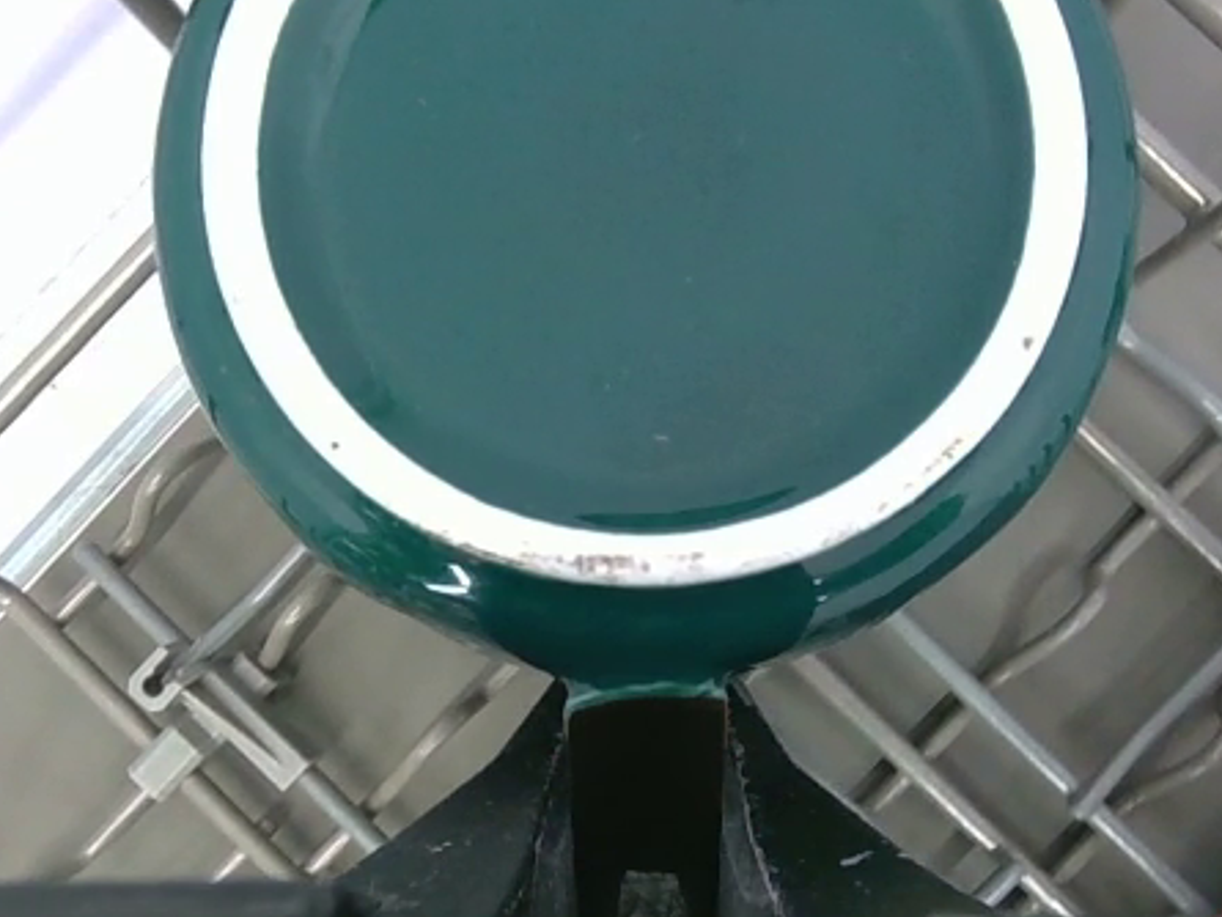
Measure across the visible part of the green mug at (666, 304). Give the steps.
Physical span ≈ 8.0 cm
Endpoints: (168, 304), (1121, 304)
Span in pixels = 1121 − 168 = 953 px
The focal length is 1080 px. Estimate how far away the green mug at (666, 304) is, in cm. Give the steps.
Depth = focal length × physical span ÷ span in pixels = 1080 × 8.0 ÷ 953 = 9.1 cm
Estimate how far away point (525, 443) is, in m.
0.087
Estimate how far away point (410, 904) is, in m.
0.074
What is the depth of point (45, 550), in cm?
18.0
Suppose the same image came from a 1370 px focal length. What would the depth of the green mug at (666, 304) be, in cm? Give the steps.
Depth = focal length × physical span ÷ span in pixels = 1370 × 8.0 ÷ 953 = 11.5 cm
